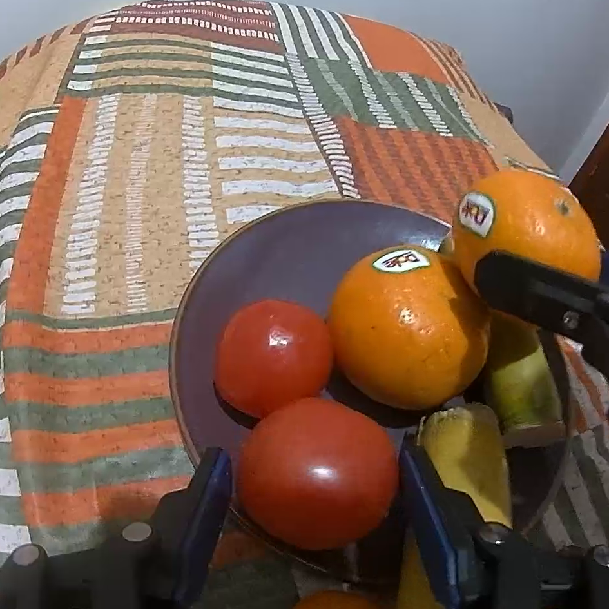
[request] How far should the jaws open to grab the tomato near (318, 470)?
[reply] approximately 44 millimetres
[request] From this vantage point, how far off is the sticker near (400, 261)?
[reply] approximately 142 millimetres
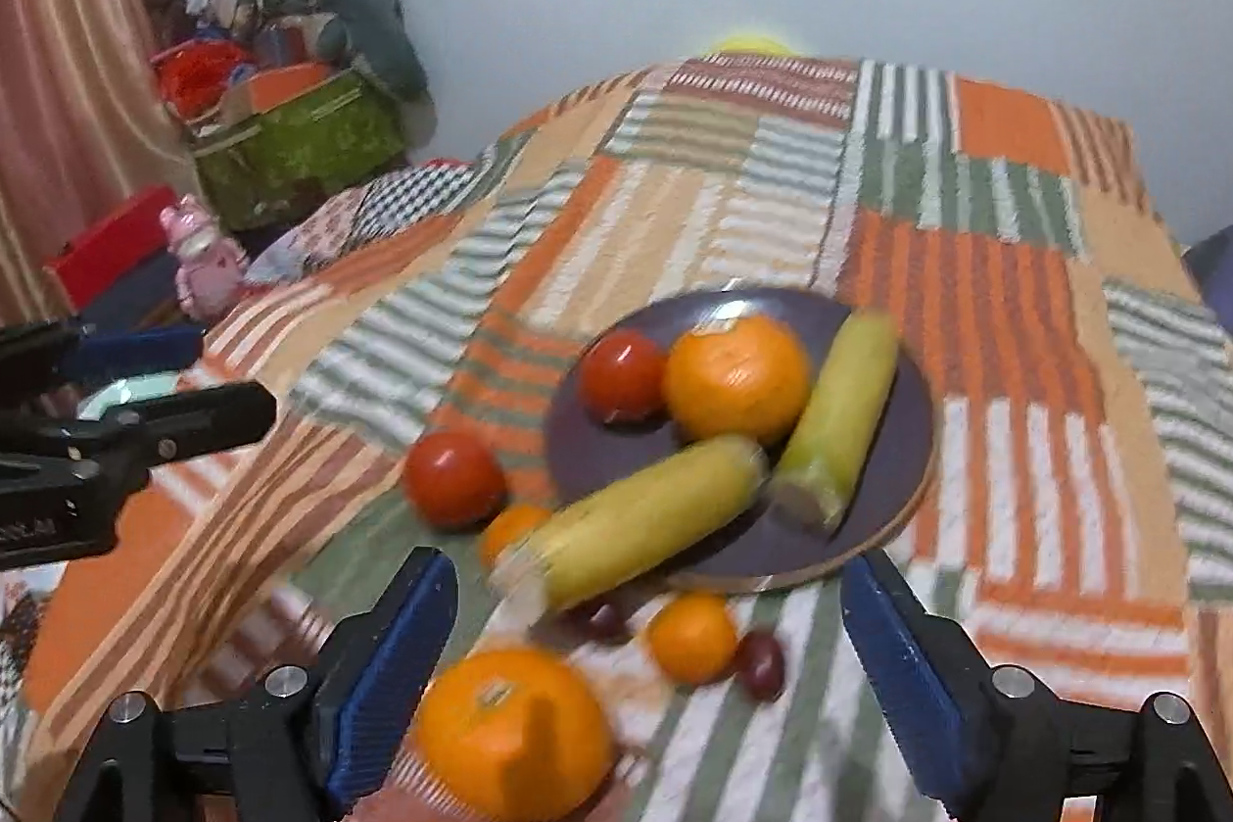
[request] How far should the jaws open to grab the large orange near (741, 373)?
[reply] approximately 65 millimetres
[request] From this vantage point, how far off is the large orange near (741, 373)?
[reply] approximately 258 millimetres
